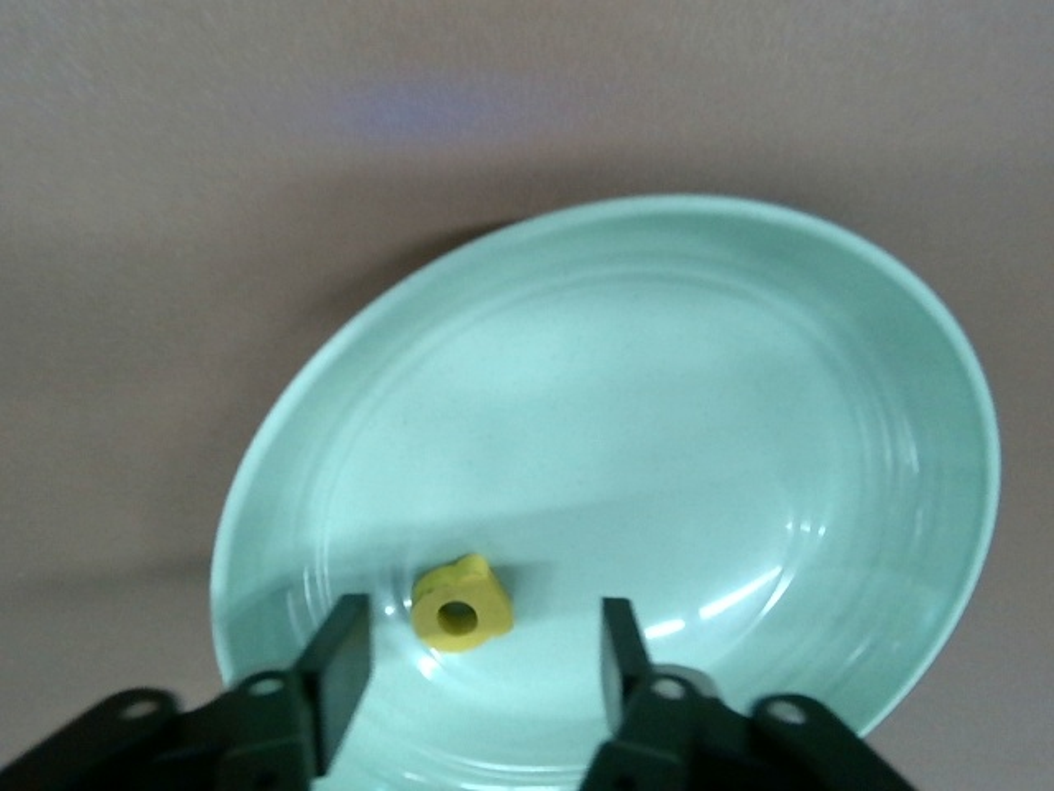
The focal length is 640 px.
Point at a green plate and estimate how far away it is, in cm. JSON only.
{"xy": [741, 412], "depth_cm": 16.4}
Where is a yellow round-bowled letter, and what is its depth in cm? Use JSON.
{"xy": [461, 603], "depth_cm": 17.3}
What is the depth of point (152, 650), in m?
0.171
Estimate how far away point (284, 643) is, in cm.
15.9
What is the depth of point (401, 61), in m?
0.126
